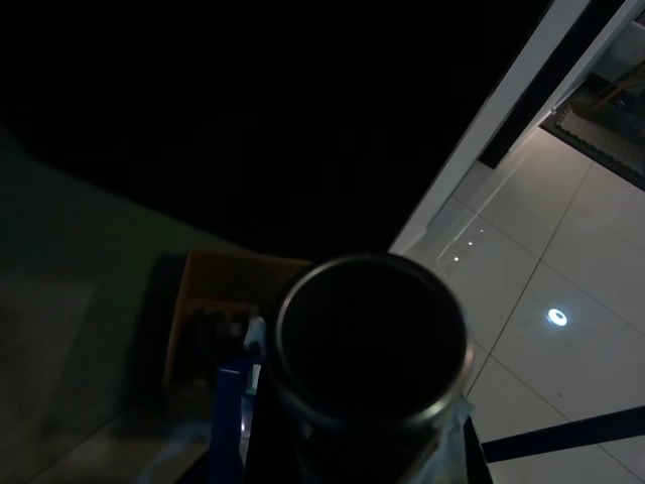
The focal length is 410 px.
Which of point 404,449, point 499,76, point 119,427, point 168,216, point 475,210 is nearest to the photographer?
point 404,449

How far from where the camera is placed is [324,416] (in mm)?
67

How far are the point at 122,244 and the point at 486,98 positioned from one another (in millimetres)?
793

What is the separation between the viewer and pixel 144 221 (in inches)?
37.77

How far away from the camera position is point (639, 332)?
121.4 cm

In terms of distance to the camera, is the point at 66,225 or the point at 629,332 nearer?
the point at 66,225

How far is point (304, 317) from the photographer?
87mm

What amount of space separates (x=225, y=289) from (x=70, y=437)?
360 millimetres

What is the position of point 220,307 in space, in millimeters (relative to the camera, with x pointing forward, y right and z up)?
(850, -215, -136)

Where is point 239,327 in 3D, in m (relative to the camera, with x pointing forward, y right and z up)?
(0.830, -0.171, -0.175)

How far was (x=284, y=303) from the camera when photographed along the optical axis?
0.265ft

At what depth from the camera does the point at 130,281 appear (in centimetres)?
86.3

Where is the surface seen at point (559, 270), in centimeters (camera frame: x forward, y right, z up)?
(128.2, 76.5, -9.0)

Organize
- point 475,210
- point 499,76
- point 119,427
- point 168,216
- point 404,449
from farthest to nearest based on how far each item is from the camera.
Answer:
point 475,210 > point 168,216 > point 119,427 > point 499,76 > point 404,449

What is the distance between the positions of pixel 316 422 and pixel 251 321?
0.815 metres

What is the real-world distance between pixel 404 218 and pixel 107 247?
2.131 ft

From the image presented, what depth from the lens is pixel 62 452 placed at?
2.150ft

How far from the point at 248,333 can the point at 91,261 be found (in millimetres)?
377

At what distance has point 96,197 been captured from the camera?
0.959 meters

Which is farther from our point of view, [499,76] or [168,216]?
[168,216]

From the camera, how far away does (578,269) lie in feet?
4.314

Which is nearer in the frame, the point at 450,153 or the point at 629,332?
the point at 450,153

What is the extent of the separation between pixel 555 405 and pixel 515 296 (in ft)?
0.992
